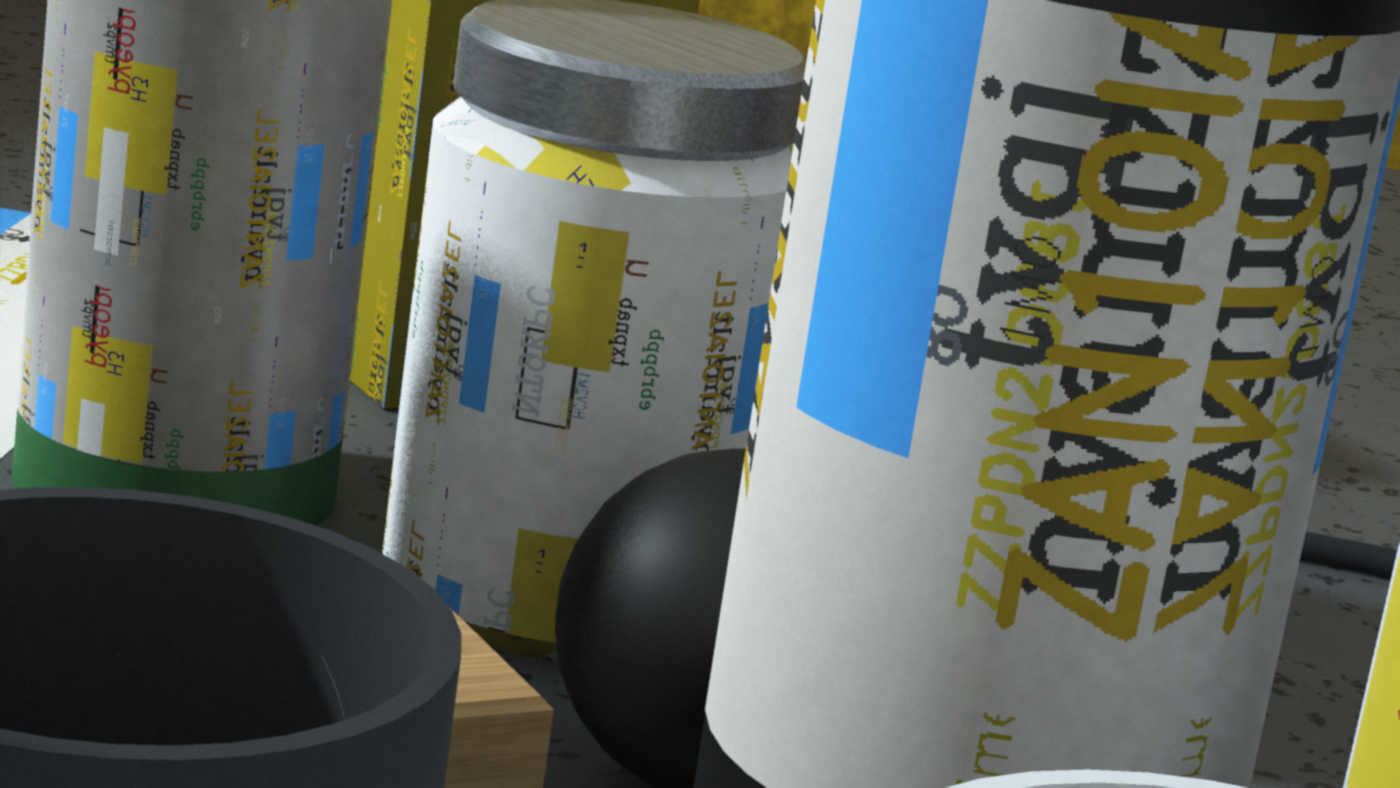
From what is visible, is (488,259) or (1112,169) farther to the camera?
(488,259)

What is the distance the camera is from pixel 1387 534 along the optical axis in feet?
2.15

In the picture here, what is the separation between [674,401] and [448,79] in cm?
14.1

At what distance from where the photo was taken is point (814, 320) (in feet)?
1.23

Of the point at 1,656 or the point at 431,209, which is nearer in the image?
the point at 1,656

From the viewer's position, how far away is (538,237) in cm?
49.3

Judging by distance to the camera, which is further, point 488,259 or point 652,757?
point 488,259

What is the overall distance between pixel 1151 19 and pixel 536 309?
0.18m

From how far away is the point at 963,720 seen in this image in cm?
37.0

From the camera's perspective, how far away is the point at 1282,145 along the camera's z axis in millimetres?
351

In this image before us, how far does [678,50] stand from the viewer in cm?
50.5

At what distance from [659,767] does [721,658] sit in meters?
0.06

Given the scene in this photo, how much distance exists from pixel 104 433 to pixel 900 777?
0.22m

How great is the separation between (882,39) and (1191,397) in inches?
2.27

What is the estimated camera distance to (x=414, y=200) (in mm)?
622

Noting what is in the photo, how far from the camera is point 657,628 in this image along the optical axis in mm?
445

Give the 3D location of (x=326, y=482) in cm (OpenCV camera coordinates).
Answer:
(-7.2, 1.7, 56.5)

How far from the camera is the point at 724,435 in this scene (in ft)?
1.68

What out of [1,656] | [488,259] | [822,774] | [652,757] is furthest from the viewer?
[488,259]

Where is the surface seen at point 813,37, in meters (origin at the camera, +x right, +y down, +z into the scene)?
(0.015, -0.046, 0.379)

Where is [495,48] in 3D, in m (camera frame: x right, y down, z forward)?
(-0.034, -0.058, 0.494)

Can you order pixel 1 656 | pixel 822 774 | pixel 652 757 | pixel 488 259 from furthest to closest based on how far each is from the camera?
pixel 488 259 > pixel 652 757 > pixel 822 774 > pixel 1 656

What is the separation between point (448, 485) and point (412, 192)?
0.12 meters
